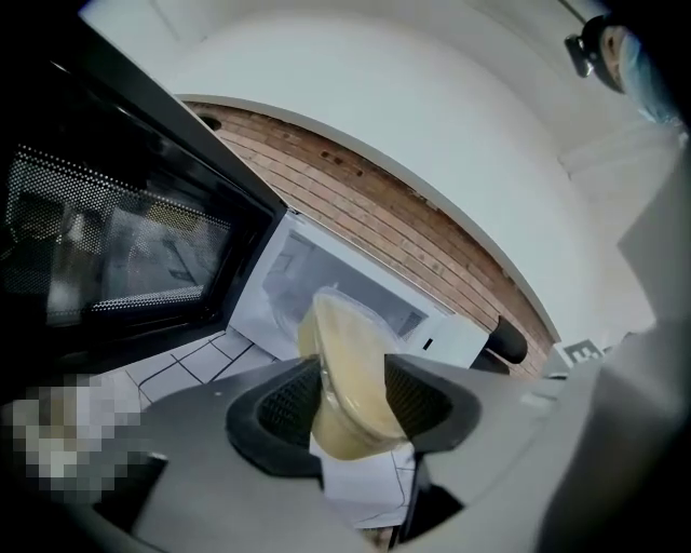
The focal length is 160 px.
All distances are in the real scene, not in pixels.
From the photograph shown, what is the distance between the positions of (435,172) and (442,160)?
0.260 feet

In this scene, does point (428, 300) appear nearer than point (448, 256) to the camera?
Yes

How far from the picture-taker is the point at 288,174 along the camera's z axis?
66.4cm

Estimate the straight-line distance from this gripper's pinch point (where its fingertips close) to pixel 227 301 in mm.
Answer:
215

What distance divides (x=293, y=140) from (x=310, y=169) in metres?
0.201

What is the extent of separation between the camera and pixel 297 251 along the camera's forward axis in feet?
1.449

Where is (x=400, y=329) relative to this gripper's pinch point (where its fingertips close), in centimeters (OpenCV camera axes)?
(10.4, 6.2, 21.5)

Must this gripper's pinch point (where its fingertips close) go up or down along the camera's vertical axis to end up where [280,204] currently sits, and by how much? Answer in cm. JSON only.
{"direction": "up", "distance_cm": 15.1}

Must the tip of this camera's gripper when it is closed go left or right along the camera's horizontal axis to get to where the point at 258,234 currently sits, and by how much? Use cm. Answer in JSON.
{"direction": "left", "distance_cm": 12.9}

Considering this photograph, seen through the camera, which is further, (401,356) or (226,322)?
(226,322)

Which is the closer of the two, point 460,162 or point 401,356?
point 401,356

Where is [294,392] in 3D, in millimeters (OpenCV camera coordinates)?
(-25, 55, 65)

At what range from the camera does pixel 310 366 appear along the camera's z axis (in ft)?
0.264

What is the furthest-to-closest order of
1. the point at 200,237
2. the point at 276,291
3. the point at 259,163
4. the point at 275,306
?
the point at 259,163 > the point at 276,291 > the point at 275,306 > the point at 200,237

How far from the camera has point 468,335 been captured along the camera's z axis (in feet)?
0.770

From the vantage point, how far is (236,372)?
0.647ft

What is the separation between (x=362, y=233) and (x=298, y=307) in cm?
41.9

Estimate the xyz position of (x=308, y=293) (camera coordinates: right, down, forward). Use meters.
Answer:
(-0.122, 0.056, 0.502)

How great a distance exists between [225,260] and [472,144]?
105.5 centimetres

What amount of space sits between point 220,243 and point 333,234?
0.156 meters

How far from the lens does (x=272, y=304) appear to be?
36.2 centimetres

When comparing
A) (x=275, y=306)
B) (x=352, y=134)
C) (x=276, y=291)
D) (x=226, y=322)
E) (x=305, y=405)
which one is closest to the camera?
(x=305, y=405)

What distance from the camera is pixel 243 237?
190mm

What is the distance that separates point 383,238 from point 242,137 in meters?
0.939

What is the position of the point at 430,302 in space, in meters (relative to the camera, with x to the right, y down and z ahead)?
(0.142, 0.047, 0.259)

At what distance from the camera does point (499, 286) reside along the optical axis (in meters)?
0.730

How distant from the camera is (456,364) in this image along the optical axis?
232mm
